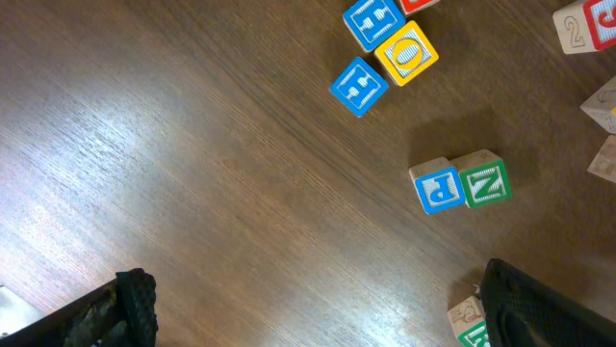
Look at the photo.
the blue-faced wooden letter cube near (435, 177) - width	3.0 cm
